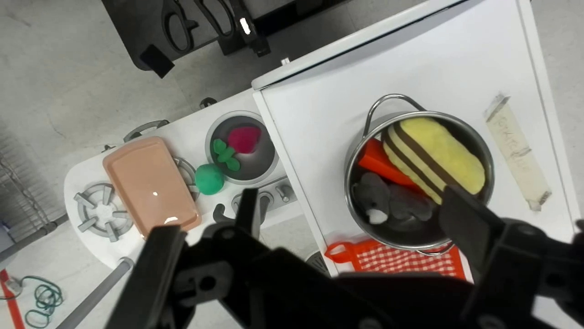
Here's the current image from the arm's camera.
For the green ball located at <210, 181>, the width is 5.9 centimetres.
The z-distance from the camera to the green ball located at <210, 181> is 70.2 centimetres.
